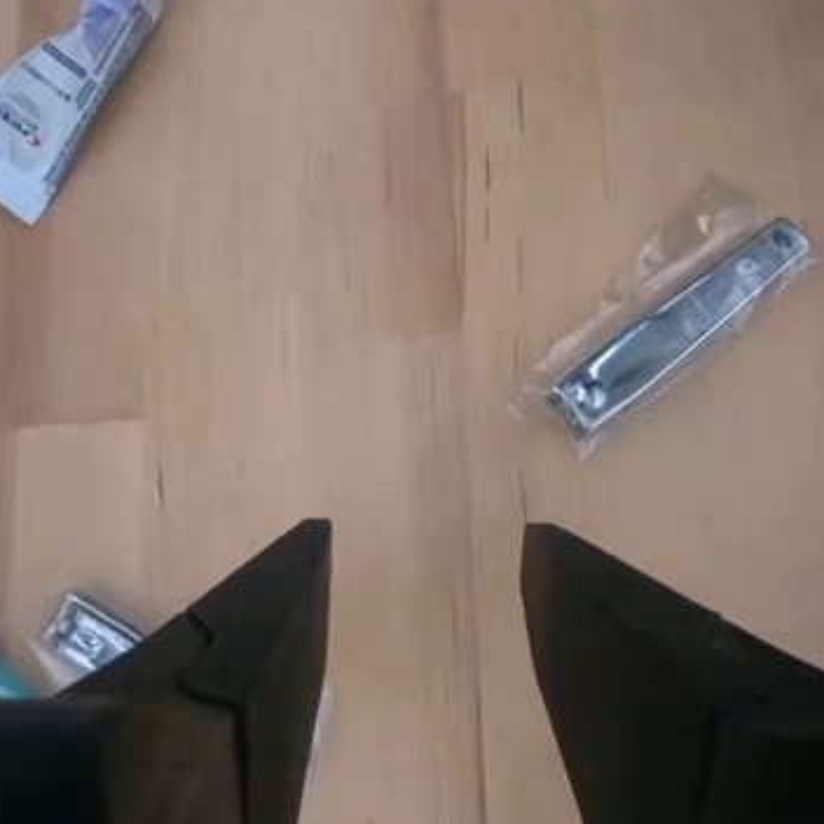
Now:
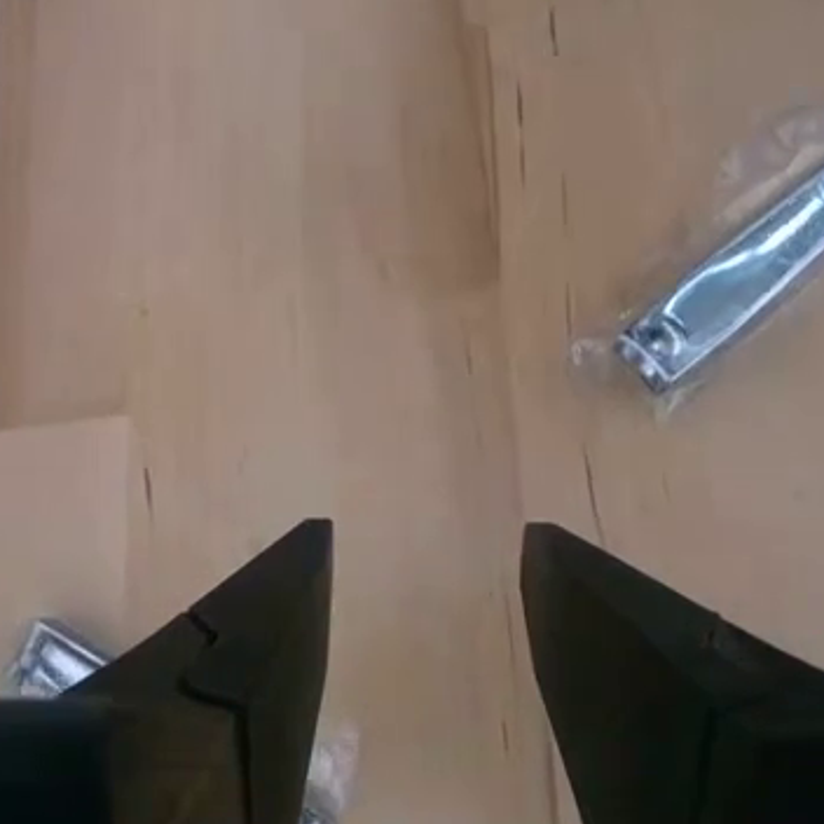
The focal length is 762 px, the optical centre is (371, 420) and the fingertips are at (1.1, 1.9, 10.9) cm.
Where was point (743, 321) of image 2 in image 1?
[651, 383]
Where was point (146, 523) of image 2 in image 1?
[159, 514]
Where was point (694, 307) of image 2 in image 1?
[613, 368]
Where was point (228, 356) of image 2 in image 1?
[231, 375]
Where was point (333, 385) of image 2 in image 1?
[320, 406]
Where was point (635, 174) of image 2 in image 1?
[578, 244]
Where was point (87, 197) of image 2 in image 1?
[106, 222]
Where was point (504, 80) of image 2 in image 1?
[475, 145]
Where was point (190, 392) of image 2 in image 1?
[198, 404]
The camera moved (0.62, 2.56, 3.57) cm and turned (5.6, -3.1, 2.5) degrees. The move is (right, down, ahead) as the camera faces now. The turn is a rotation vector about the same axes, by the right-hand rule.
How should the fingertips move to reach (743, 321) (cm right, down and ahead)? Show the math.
In image 1: (651, 383)
Lens distortion: small
Without the rotation = (651, 383) rotated by (-5.6, 3.1, -2.5) degrees = (698, 444)
Shift in y = 444 − 321 = 123 px
Pixels from centre = 444 − 420 = 24 px
Depth = (focal length × move down − pixels from centre × move ahead) / shift = (762 × 2.56 − 24 × 3.57) / 123 = (1950.72 − 85.68) / 123 = 1865.04 / 123 = 15.2 cm
Right of the camera = (x − centre x) × depth / focal length = (743 − 371) × 15.2 / 762 = 7.4 cm
Down from the camera = (y − centre y) × depth / focal length = (321 − 420) × 15.2 / 762 = -2.0 cm
From the fingertips = (right, down, depth) − fingertips = (7.4, -2.0, 15.2) − (1.1, 1.9, 10.9) = (6.3, -3.9, 4.3) cm
Between the fingers? no
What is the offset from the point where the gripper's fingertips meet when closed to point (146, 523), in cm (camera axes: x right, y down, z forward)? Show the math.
In image 1: (159, 514)
Lens distortion: small
Without the rotation = (159, 514) rotated by (-5.6, 3.1, -2.5) degrees = (205, 597)
Shift in y = 597 − 523 = 74 px
Pixels from centre = 597 − 420 = 177 px
Depth = (focal length × move down − pixels from centre × move ahead) / shift = (762 × 2.56 − 177 × 3.57) / 74 = (1950.72 − 631.89) / 74 = 1318.83 / 74 = 17.8 cm
Right of the camera = (x − centre x) × depth / focal length = (146 − 371) × 17.8 / 762 = -5.3 cm
Down from the camera = (y − centre y) × depth / focal length = (523 − 420) × 17.8 / 762 = 2.4 cm
From the fingertips = (right, down, depth) − fingertips = (-5.3, 2.4, 17.8) − (1.1, 1.9, 10.9) = (-6.4, 0.5, 6.9) cm
Between the fingers? no
